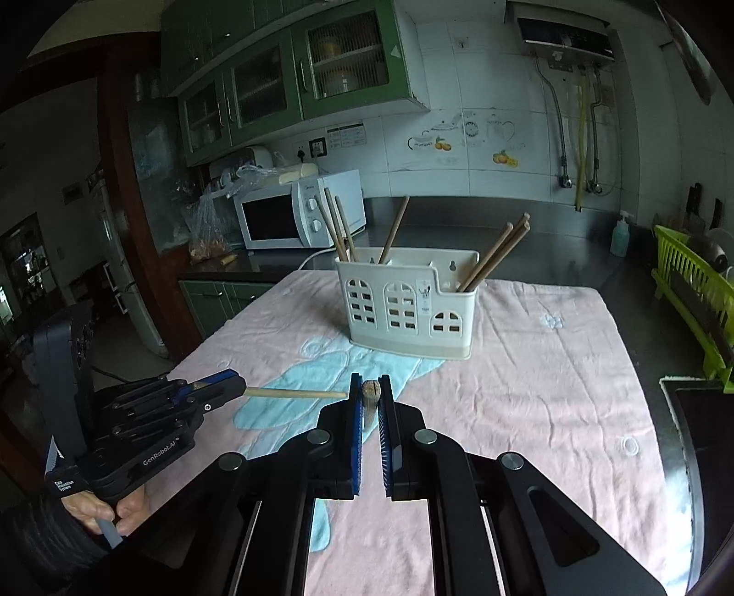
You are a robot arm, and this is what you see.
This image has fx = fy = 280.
Query: the depth at the spot at pixel column 443, row 162?
[A] 66.0 centimetres
[B] 96.2 centimetres
[C] 45.3 centimetres
Result: B
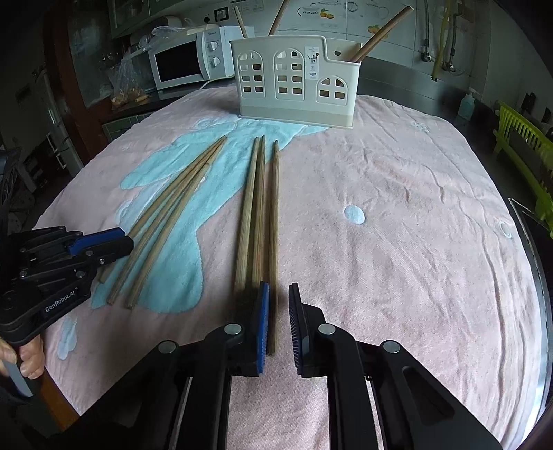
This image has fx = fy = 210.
Query: the depth at the spot at pixel column 221, row 100?
[A] 24.3 centimetres
[B] 40.9 centimetres
Result: B
